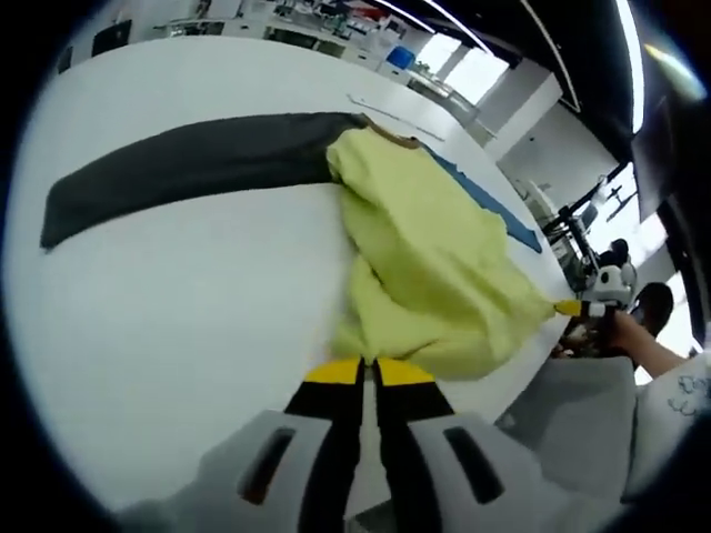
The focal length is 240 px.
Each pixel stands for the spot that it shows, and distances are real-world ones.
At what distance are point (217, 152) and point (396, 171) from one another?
20.7cm

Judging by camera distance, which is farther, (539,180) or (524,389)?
(539,180)

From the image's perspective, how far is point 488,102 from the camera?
3.36 metres

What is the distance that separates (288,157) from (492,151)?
4847mm

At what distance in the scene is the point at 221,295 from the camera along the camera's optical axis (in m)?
0.13

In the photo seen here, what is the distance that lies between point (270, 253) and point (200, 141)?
0.500ft

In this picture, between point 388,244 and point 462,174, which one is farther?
point 462,174

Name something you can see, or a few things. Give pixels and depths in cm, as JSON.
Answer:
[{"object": "dark grey sleeve", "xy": [189, 167], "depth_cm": 15.2}, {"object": "brown collar", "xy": [391, 137], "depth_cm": 34.8}, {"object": "white table", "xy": [189, 322], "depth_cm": 10.7}, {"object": "thin pale strip", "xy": [394, 113], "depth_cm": 48.7}, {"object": "garment", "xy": [429, 261], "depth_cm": 17.7}]

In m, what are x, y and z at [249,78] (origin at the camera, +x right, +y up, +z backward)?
(-0.211, 0.338, -0.291)

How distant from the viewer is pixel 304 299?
15.5cm

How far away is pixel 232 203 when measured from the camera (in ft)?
0.53

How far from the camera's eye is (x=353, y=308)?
164mm

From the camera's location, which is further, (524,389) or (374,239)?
(524,389)

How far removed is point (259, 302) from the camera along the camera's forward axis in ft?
0.45

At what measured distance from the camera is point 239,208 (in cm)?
16.3

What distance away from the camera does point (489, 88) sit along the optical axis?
3.56m

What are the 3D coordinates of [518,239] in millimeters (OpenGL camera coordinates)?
(348, 55, -451)

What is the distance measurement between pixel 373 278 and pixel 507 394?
20.8cm
